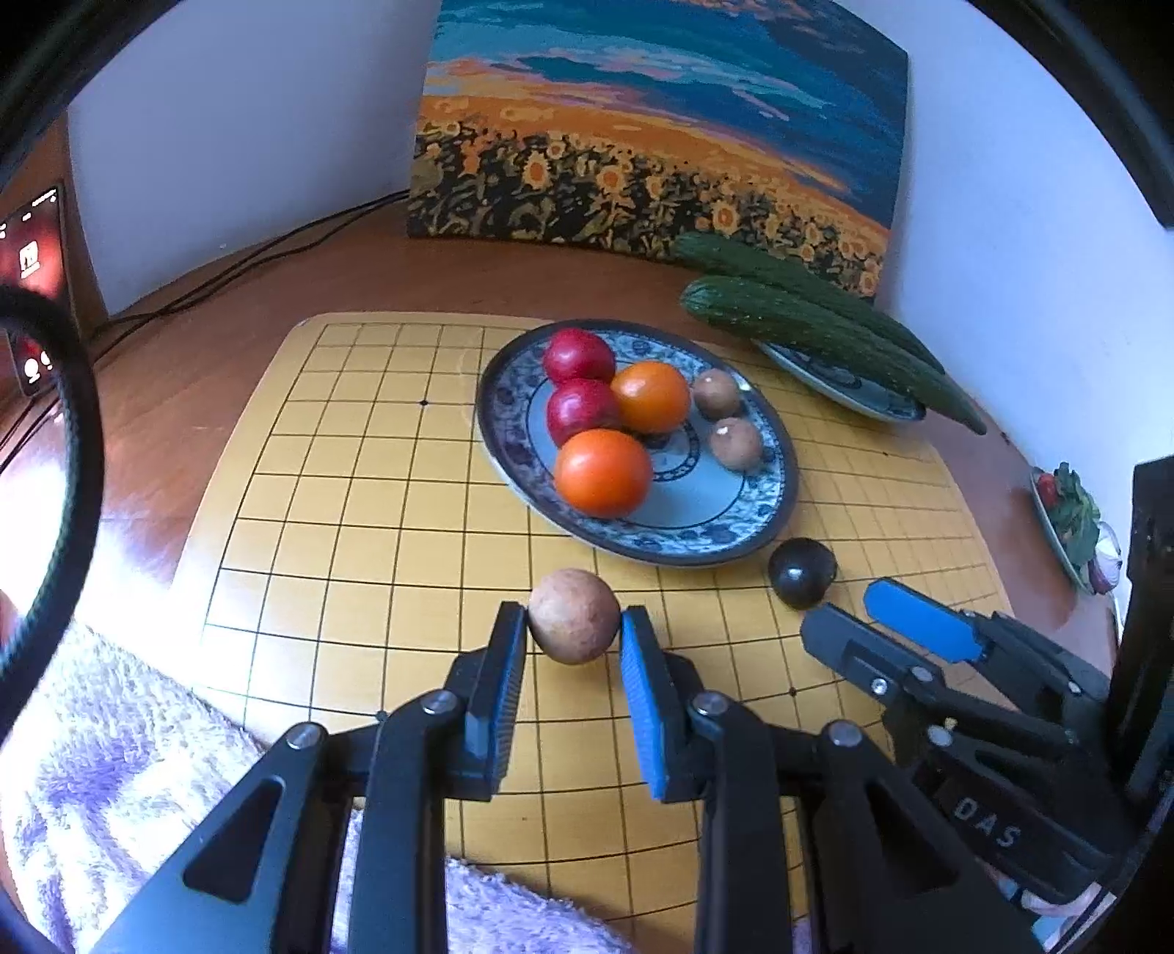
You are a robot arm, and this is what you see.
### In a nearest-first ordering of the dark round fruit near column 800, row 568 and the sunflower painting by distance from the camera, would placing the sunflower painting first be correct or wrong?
Wrong.

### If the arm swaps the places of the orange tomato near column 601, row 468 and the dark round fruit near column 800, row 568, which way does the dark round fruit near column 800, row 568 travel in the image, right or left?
Left.

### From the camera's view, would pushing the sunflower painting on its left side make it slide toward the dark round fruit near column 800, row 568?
Yes.

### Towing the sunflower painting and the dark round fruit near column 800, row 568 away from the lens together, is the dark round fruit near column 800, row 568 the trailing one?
Yes.

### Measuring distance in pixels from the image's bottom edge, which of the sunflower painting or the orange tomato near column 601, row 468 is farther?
The sunflower painting.

